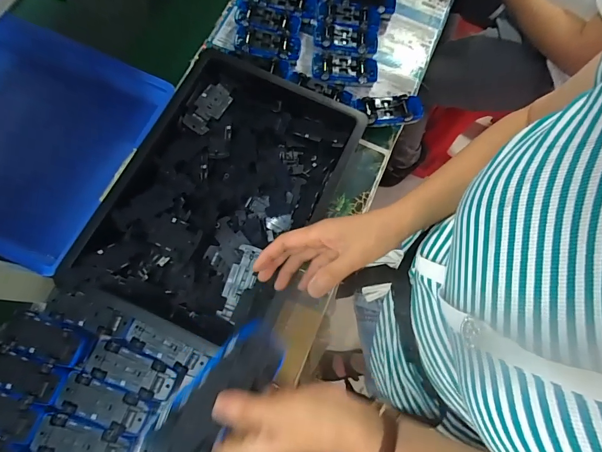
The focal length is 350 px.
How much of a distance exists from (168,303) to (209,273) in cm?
7.1

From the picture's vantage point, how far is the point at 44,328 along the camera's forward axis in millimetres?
537

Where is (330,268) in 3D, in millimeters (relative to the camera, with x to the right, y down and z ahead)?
(27, 38, 317)

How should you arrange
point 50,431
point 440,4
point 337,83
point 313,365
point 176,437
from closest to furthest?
point 176,437, point 50,431, point 337,83, point 440,4, point 313,365

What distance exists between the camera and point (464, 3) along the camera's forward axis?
37.70 inches

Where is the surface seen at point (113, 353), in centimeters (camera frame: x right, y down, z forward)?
(-28.2, 19.1, 52.6)

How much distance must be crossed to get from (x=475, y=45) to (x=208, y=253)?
80.5 centimetres

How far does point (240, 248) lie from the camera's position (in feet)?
1.759

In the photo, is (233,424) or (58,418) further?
(58,418)

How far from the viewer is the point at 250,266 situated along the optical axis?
1.746ft

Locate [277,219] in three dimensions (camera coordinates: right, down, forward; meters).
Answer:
(-0.041, -0.011, 0.599)

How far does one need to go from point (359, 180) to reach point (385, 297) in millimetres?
327

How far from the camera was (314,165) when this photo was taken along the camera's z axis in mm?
629

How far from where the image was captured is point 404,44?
2.436 feet

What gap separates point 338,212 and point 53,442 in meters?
0.556

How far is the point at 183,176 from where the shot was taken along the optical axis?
562mm

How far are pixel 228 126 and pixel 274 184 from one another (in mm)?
131

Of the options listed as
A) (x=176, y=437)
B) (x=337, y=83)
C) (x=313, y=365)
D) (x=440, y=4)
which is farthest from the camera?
(x=313, y=365)

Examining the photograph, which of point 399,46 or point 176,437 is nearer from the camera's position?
point 176,437

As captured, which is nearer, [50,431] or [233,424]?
[233,424]

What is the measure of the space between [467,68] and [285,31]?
451 millimetres

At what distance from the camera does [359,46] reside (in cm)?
70.7

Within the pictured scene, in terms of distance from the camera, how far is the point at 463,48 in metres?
0.847
